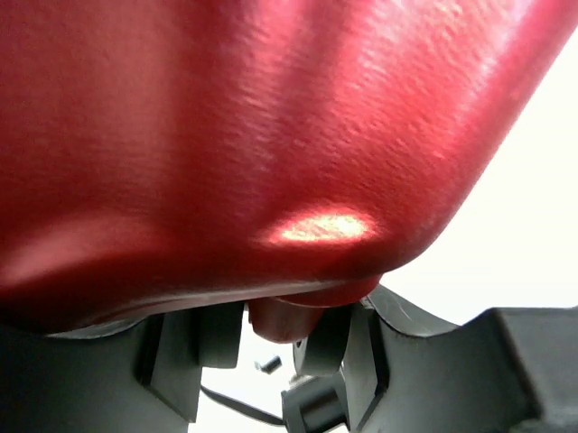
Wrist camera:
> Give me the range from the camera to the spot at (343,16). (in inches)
1.6 inches
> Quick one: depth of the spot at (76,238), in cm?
5.2 centimeters
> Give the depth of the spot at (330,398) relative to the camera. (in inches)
13.2 inches
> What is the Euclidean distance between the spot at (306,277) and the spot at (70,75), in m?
0.044 meters
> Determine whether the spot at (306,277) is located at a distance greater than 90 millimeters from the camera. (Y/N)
N
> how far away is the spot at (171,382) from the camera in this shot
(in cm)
9.0 centimeters
